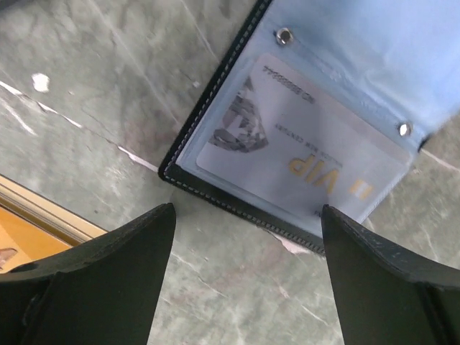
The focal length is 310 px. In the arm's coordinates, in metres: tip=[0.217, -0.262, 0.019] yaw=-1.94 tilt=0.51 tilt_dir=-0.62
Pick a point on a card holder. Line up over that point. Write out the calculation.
Card holder: pixel (346, 75)
Where the gripper would land: (247, 210)
Error right in the image ≈ 0.042 m
Error up in the image ≈ 0.063 m
Image right, in the arm's axes = (cos(yaw), sin(yaw)) = (cos(-1.94), sin(-1.94)) = (-0.361, -0.933)
Image up, in the arm's axes = (-sin(yaw), cos(yaw)) = (0.933, -0.361)
Move = error right × image right + error up × image up = 0.042 × (-0.361, -0.933) + 0.063 × (0.933, -0.361) = (0.044, -0.062) m
Goal = tip + move = (0.217, -0.262) + (0.044, -0.062) = (0.261, -0.324) m
Distance to move = √(0.044² + (-0.062)²) = 0.076 m
Lined up before the move (within 0.02 m)? 0.076 ≥ 0.02, so no
